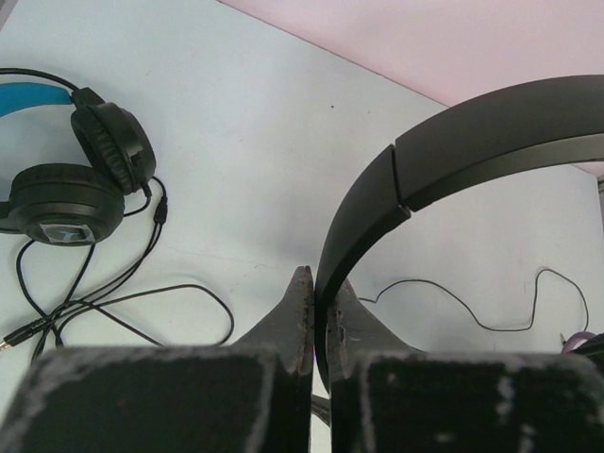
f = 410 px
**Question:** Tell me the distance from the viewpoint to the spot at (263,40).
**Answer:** 65 centimeters

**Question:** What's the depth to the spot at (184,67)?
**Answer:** 59 centimeters

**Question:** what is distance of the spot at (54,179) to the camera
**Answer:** 39 centimeters

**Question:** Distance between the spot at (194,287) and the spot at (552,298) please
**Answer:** 64 centimeters

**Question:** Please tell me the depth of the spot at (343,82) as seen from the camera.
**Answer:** 69 centimeters

